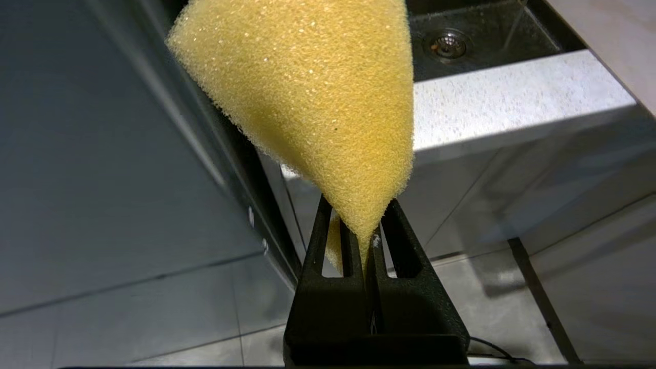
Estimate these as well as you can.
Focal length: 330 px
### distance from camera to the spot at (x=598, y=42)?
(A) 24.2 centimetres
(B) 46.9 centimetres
B

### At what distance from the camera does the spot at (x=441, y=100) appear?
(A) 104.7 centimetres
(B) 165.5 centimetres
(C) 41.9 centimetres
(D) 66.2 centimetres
C

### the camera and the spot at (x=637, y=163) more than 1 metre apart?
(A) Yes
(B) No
B

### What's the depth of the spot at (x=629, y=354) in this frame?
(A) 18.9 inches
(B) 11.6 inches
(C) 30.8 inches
C

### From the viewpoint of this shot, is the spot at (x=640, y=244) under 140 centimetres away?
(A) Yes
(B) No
A

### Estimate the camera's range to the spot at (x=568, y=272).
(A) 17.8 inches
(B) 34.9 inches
B

